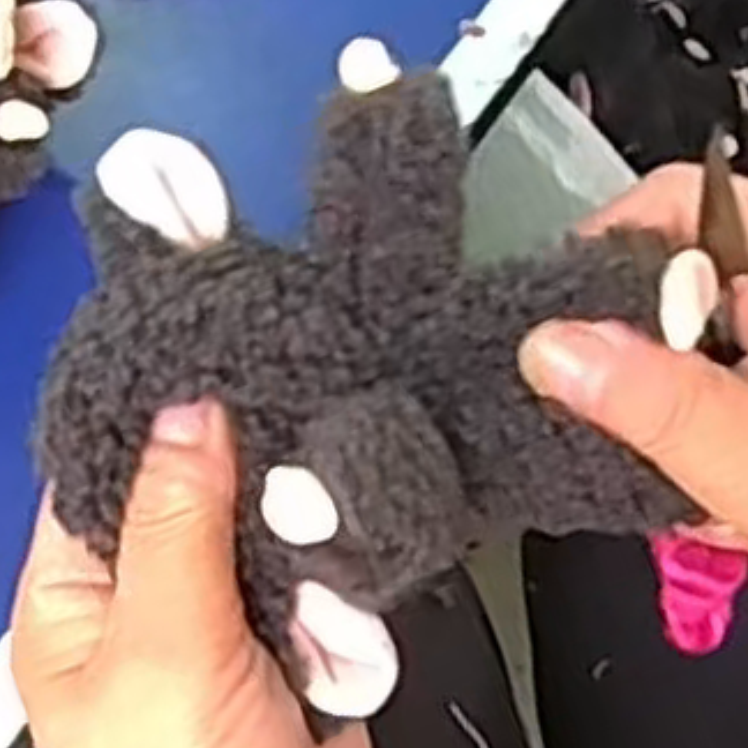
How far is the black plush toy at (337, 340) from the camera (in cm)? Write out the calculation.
Edges: (134, 128), (680, 529)
Physical size: about 13.4 cm
Apparent size = sqrt((680 - 134)^2 + (529 - 128)^2) = 677 px
Focal length: about 1530 px
Depth = focal length * physical size / apparent size = 1530 * 13.4 / 677 = 30.3 cm
